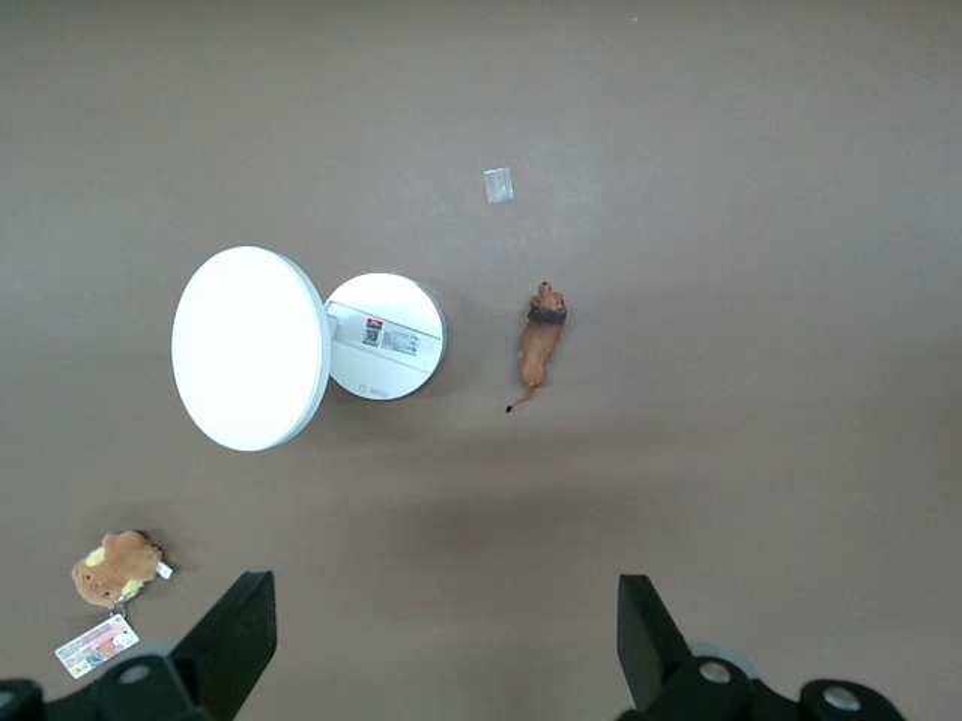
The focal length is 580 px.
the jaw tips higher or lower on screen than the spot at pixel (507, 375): lower
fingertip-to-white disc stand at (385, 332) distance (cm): 39.3
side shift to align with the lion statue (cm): right by 5.7
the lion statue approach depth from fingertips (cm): 36.7
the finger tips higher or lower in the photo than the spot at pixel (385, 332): lower
